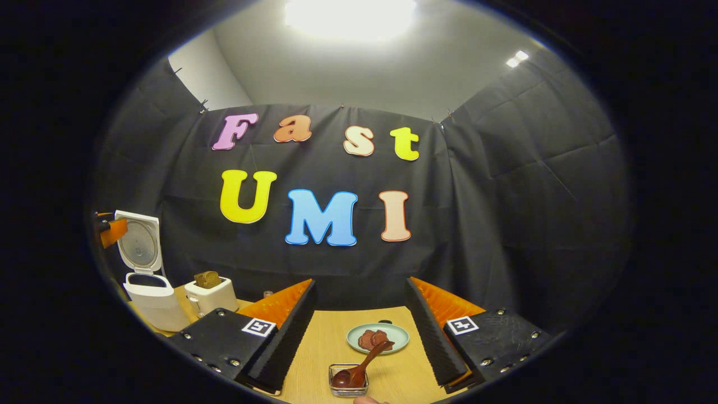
How far away from the viewer does the spot at (349, 262) sit?
1) 436 mm 2) 832 mm 3) 1588 mm 4) 228 mm
2)

How far away from the viewer does the spot at (404, 229) sit?
1) 921 mm 2) 1363 mm
1)

How far away from the viewer does the spot at (343, 338) sit?
1) 289 mm 2) 438 mm
2)

How far away from the viewer does the spot at (291, 207) sit?
1) 855 mm 2) 1490 mm
1)

